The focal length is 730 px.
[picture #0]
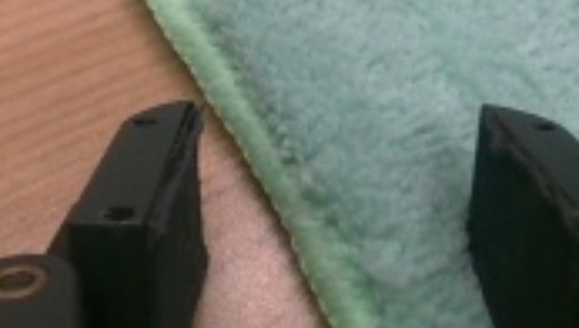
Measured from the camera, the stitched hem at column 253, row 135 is eleven centimetres away.
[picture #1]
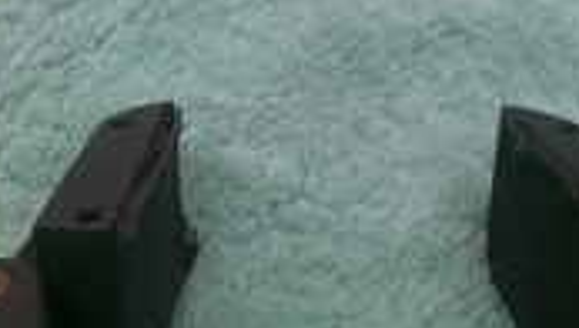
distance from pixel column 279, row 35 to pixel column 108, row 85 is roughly three centimetres
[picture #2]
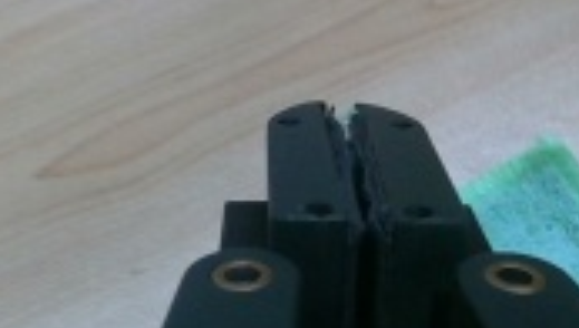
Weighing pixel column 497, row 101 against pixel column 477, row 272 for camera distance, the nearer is pixel column 477, row 272.
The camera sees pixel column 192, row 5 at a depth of twenty-two centimetres.
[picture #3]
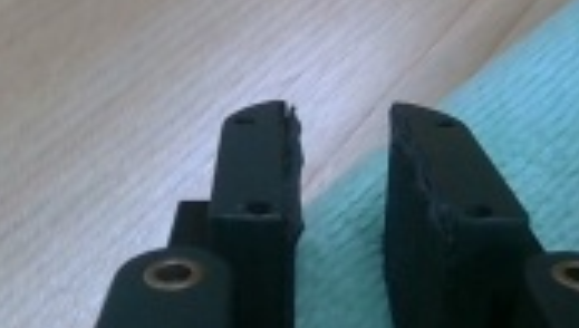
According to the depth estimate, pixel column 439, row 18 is sixteen centimetres from the camera.
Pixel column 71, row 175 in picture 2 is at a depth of nineteen centimetres.
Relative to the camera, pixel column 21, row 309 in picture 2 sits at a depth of eighteen centimetres.
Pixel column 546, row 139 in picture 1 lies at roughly nine centimetres from the camera.
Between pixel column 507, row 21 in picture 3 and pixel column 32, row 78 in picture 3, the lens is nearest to pixel column 32, row 78 in picture 3.
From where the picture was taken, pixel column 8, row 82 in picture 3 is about fourteen centimetres away.
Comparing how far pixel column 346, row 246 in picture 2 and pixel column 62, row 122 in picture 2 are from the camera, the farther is pixel column 62, row 122 in picture 2.
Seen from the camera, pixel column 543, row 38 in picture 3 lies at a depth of fifteen centimetres.
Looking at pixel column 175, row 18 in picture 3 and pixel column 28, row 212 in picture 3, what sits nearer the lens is pixel column 28, row 212 in picture 3.
